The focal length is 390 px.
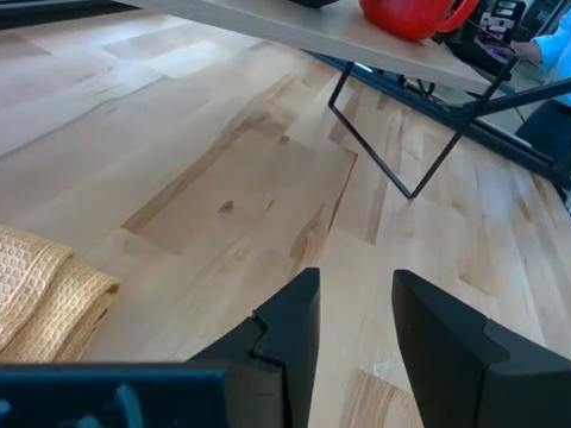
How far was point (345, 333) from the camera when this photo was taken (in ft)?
0.747

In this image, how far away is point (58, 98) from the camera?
0.298 meters

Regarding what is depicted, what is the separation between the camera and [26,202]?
228mm

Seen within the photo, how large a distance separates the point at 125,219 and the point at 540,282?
13.23 inches

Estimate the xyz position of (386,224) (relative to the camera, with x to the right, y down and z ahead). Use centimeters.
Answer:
(8.3, 0.8, 31.0)

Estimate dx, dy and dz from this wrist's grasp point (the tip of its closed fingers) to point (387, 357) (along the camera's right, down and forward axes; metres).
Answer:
(0.040, 0.066, 0.117)

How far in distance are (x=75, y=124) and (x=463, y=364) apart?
0.965 ft

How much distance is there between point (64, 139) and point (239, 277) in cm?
15.1

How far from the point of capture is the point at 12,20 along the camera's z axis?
1.213ft

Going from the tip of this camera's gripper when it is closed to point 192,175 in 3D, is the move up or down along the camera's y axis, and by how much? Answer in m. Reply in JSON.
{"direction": "up", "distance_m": 0.048}

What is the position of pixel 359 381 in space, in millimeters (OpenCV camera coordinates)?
(42, 93, 210)

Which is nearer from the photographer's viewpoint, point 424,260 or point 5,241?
point 5,241

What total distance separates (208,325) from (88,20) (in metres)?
0.330

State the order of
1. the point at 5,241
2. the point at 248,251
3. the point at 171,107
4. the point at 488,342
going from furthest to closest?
the point at 171,107 → the point at 248,251 → the point at 5,241 → the point at 488,342

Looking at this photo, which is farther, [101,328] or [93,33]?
[93,33]

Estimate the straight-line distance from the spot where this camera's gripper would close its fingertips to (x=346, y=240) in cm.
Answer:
17.6

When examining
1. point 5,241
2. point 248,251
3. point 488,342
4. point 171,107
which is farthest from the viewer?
point 171,107

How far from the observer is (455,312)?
75 mm

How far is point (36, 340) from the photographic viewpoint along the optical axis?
6.53 inches

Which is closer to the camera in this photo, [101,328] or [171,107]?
[101,328]

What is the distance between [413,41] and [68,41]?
306 mm

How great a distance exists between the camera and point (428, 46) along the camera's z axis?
1.177 feet

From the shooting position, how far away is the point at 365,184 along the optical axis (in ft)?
1.107

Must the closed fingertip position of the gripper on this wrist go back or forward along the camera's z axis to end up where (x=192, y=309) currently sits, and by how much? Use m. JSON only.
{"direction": "forward", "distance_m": 0.103}

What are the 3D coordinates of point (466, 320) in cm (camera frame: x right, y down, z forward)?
(3.5, 2.1, 7.1)

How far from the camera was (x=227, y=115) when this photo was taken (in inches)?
13.54

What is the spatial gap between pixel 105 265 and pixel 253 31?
0.521ft
